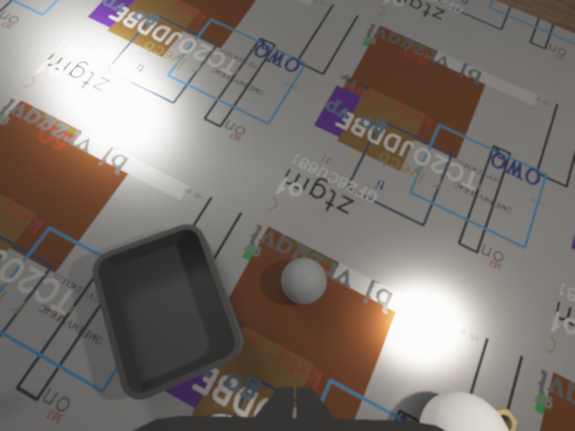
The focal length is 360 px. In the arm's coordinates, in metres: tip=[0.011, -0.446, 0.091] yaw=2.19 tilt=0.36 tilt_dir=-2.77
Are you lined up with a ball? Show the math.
Ball: at (304, 280)
Going straight down, the gripper lands at: (275, 360)
Offset right in the picture ≈ 0.020 m
Offset up in the picture ≈ 0.064 m
Picture right, in the arm's axes = (cos(yaw), sin(yaw)) = (cos(2.19), sin(2.19)) = (-0.580, 0.814)
Picture up, in the arm's axes = (-sin(yaw), cos(yaw)) = (-0.814, -0.580)
Move = offset right * picture right + offset up * picture up = 0.020 * (-0.580, 0.814) + 0.064 * (-0.814, -0.580) = (-0.064, -0.021) m
New position = tip + move = (0.011, -0.446) + (-0.064, -0.021) = (-0.053, -0.467) m
Distance to move = sqrt((-0.064)^2 + (-0.021)^2) = 0.067 m
Lined up (within 0.02 m)? 0.067 >= 0.02, so no
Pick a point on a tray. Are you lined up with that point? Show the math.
Tray: at (165, 311)
Going straight down, the gripper lands at: (275, 360)
Offset right in the picture ≈ -0.098 m
Offset up in the picture ≈ 0.039 m
Picture right, in the arm's axes = (cos(yaw), sin(yaw)) = (cos(2.19), sin(2.19)) = (-0.580, 0.814)
Picture up, in the arm's axes = (-sin(yaw), cos(yaw)) = (-0.814, -0.580)
Move = offset right * picture right + offset up * picture up = -0.098 * (-0.580, 0.814) + 0.039 * (-0.814, -0.580) = (0.025, -0.102) m
New position = tip + move = (0.011, -0.446) + (0.025, -0.102) = (0.036, -0.548) m
Distance to move = sqrt(0.025^2 + (-0.102)^2) = 0.105 m
Lined up (within 0.02 m)? 0.105 >= 0.02, so no
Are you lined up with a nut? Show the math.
Nut: at (508, 418)
Going straight down, the gripper lands at: (275, 360)
Offset right in the picture ≈ 0.197 m
Offset up in the picture ≈ -0.044 m
Picture right, in the arm's axes = (cos(yaw), sin(yaw)) = (cos(2.19), sin(2.19)) = (-0.580, 0.814)
Picture up, in the arm's axes = (-sin(yaw), cos(yaw)) = (-0.814, -0.580)
Move = offset right * picture right + offset up * picture up = 0.197 * (-0.580, 0.814) + (-0.044) * (-0.814, -0.580) = (-0.078, 0.186) m
New position = tip + move = (0.011, -0.446) + (-0.078, 0.186) = (-0.067, -0.260) m
Distance to move = sqrt((-0.078)^2 + 0.186^2) = 0.202 m
Lined up (within 0.02 m)? 0.202 >= 0.02, so no
